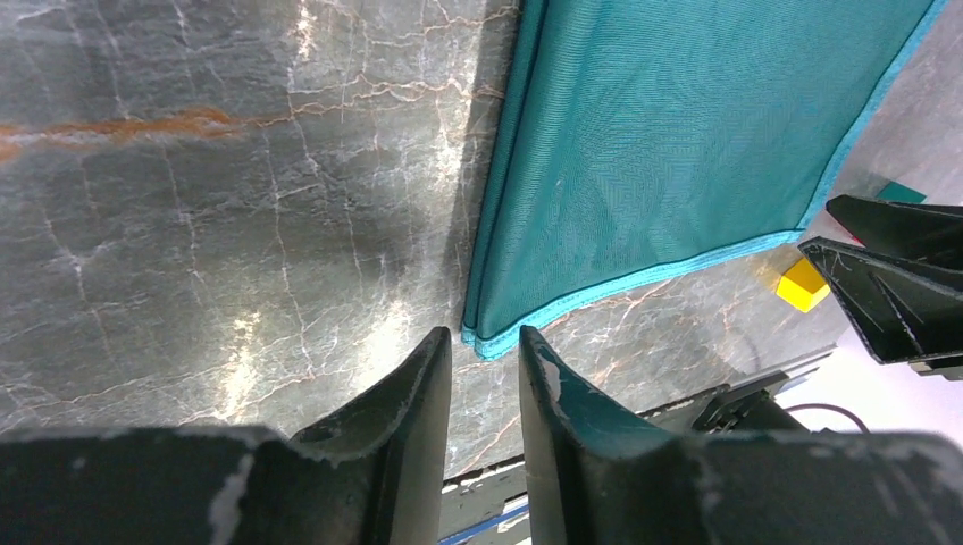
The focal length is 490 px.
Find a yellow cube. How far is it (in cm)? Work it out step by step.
Pixel: (804, 290)
Edge pixels: (788, 272), (816, 304)
Apparent size = √((816 - 788)² + (304 - 272)²) = 43 px
True size ≈ 3.0 cm
Depth = focal length · true size / apparent size = 490 · 3.0 / 43 = 34.2 cm
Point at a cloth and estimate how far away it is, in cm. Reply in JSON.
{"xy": [691, 107], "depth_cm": 17.7}
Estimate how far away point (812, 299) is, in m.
0.354
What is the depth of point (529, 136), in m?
0.131
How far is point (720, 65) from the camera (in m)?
0.172
